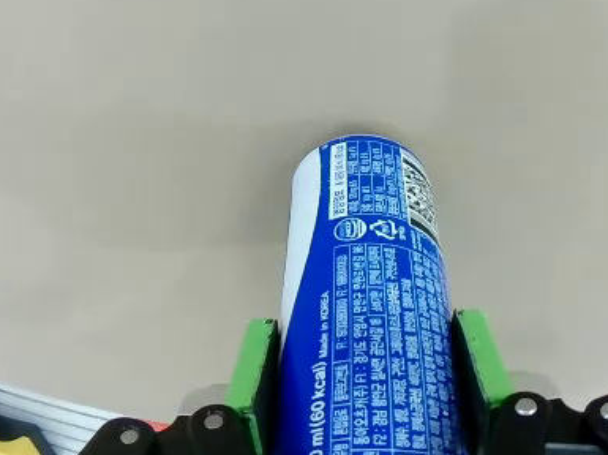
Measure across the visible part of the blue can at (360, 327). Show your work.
True span ~ 4.3 cm
Opposite edges: (281, 332), (448, 323)
Span in pixels = sqrt((448 - 281)**2 + (332 - 323)**2) = 167 px
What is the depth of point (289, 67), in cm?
20.8
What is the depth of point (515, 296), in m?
0.247
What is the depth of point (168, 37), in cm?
20.7
